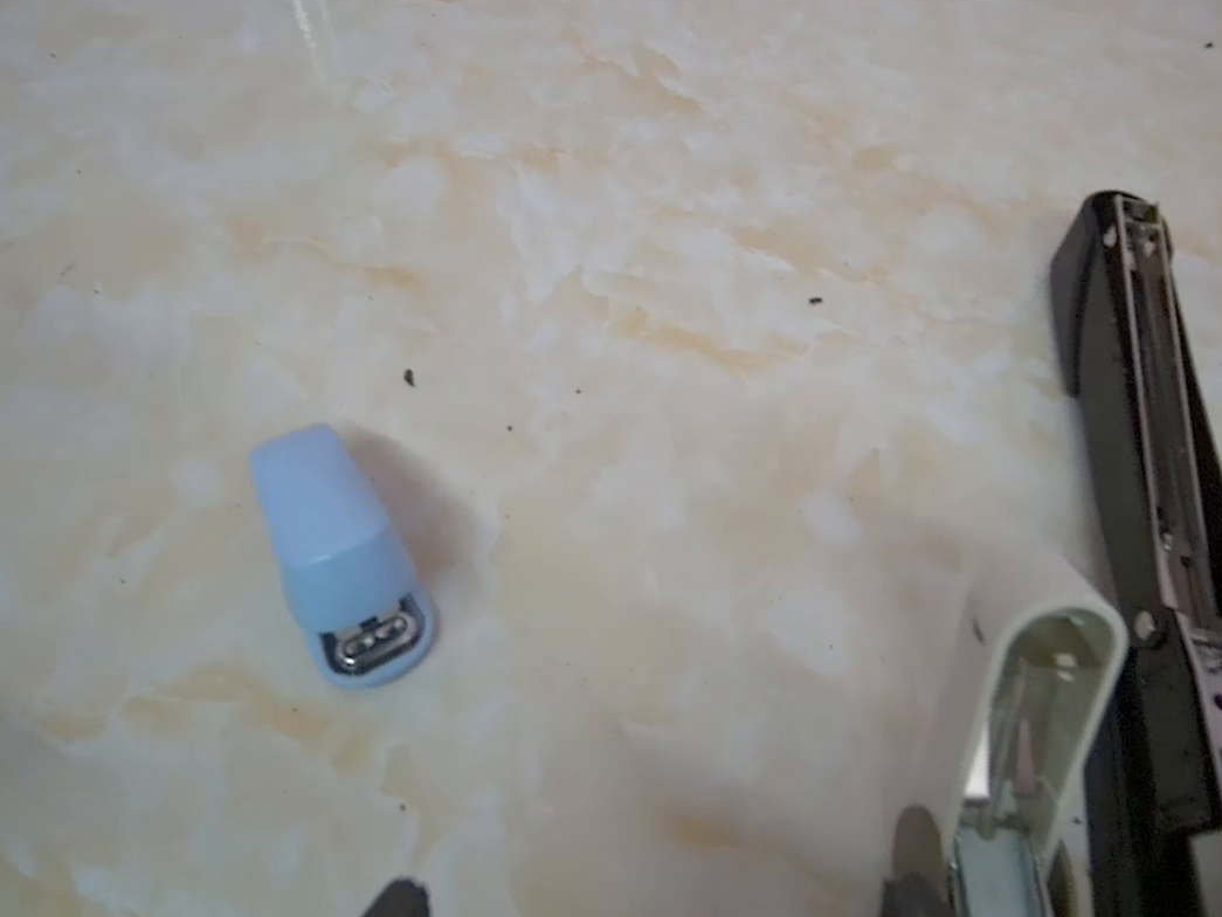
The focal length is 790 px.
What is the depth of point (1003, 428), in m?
0.236
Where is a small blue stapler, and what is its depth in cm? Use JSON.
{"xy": [363, 612], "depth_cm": 16.5}
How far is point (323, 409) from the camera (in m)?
0.229
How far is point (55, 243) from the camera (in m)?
0.258
